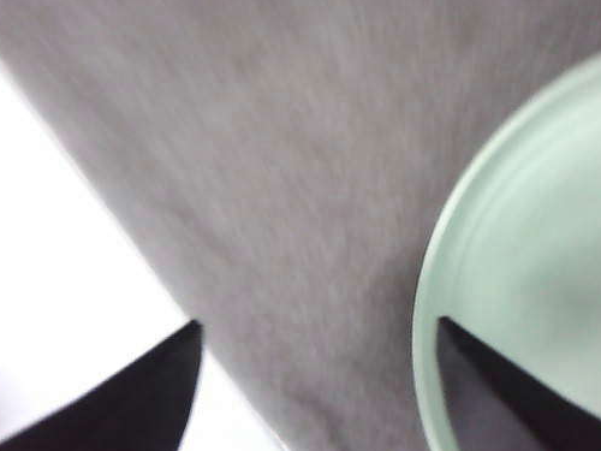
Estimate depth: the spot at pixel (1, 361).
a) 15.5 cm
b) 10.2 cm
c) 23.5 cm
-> c
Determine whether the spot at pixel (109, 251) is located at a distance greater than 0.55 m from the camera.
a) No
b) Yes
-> a
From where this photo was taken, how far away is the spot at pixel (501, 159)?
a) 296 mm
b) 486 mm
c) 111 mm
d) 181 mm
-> d
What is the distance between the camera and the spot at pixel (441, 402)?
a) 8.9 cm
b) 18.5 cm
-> b
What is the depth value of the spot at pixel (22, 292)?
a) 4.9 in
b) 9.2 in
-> b
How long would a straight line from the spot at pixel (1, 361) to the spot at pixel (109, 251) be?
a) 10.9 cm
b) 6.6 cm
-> b
